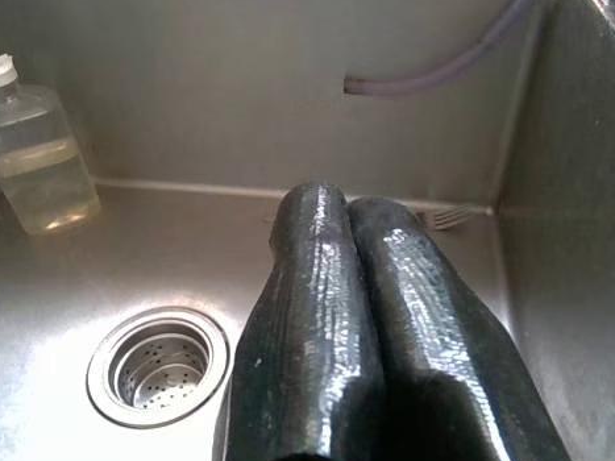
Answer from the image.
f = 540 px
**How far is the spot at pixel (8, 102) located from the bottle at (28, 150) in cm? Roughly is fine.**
5

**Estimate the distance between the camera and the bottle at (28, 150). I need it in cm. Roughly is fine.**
46

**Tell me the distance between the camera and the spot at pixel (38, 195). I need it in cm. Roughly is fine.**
49

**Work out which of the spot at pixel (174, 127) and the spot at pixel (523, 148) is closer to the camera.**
spot at pixel (523, 148)

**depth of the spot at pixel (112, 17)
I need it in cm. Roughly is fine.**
44

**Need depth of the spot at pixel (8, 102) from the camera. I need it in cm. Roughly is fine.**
43

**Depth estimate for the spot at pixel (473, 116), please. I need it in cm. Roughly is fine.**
44

